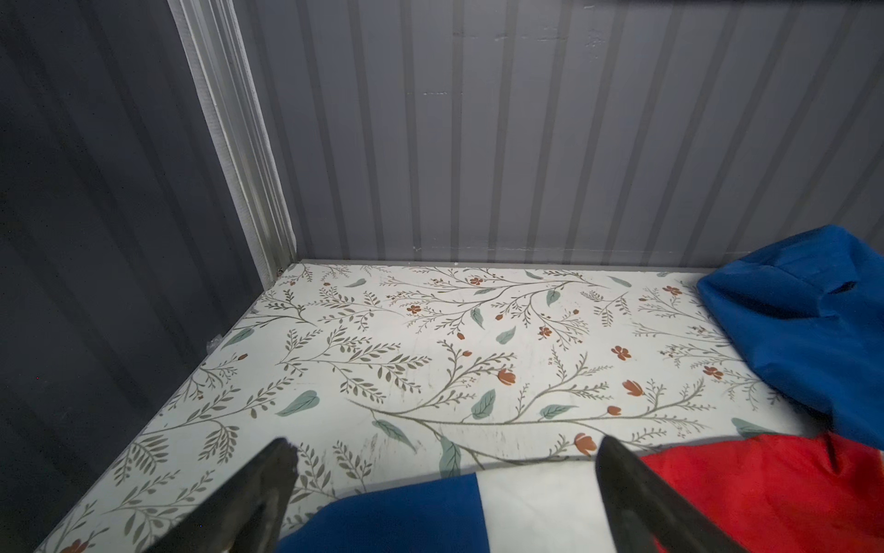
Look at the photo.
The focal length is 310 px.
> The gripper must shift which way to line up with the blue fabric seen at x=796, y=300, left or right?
right
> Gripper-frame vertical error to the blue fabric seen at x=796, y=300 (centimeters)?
down: 6 cm
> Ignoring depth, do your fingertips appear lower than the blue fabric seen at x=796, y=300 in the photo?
yes
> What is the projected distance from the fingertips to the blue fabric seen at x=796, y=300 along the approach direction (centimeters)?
18 cm
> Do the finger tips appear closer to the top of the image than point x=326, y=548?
yes
